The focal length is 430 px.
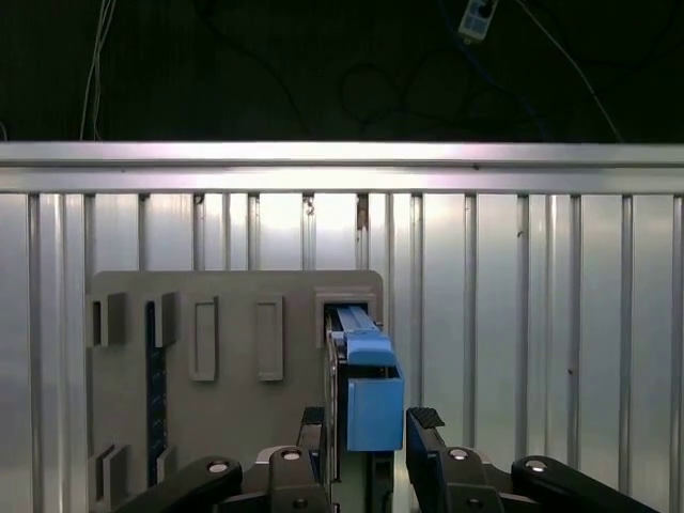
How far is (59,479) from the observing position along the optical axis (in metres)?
0.31

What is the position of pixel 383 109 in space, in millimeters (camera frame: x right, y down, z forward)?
(117, -416, 1148)

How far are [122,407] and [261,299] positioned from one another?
0.13m

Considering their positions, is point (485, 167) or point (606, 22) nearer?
point (485, 167)

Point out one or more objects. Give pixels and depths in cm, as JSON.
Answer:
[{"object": "blue bracket", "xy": [373, 399], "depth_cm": 15.3}]

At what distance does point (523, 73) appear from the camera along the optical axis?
1152 mm

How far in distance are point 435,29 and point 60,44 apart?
101.8cm

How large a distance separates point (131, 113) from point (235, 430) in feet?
3.62

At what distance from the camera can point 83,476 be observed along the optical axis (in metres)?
0.31

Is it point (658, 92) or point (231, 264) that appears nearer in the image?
point (231, 264)

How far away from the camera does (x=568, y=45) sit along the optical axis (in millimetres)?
1155

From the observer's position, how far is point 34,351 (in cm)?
30.6

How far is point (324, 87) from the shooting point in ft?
3.75

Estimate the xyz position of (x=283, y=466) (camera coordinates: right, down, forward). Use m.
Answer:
(-0.015, 0.053, 0.110)

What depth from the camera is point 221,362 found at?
300 mm

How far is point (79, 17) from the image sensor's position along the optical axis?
3.720ft

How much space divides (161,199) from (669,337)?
1.298ft
